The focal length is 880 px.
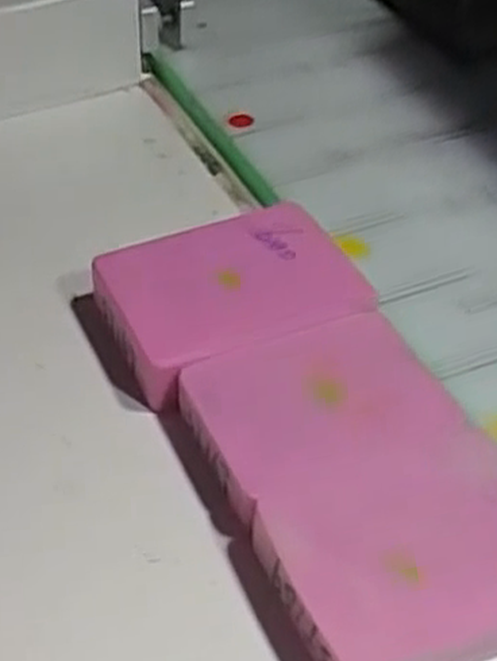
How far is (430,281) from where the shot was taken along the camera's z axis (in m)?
0.311

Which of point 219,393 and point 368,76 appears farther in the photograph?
point 368,76

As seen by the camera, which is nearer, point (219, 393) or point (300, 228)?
point (219, 393)

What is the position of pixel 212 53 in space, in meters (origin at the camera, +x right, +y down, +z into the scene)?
(-0.017, -0.119, 0.415)

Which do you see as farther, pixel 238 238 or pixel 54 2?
pixel 54 2

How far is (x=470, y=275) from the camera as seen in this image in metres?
0.311

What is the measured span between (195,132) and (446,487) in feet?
0.689

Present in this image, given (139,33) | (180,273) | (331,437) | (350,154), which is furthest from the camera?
(139,33)

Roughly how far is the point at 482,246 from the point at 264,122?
0.108 m

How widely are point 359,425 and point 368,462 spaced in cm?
1.3

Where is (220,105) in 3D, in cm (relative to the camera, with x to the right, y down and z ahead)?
(-1.3, -8.9, 38.2)

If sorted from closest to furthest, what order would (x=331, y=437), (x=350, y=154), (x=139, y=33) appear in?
(x=331, y=437), (x=350, y=154), (x=139, y=33)

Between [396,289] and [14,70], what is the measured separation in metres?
0.189

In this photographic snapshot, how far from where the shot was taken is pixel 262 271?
0.288m

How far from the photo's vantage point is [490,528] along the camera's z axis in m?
0.221

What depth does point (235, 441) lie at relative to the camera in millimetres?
242

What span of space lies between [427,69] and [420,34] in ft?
0.087

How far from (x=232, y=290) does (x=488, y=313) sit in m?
0.083

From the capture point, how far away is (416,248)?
322 millimetres

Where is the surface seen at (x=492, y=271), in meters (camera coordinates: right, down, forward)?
(0.080, -0.017, 0.312)

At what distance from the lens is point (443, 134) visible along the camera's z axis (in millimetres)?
372

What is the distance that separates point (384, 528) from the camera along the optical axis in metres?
0.221

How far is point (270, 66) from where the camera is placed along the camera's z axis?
16.06 inches
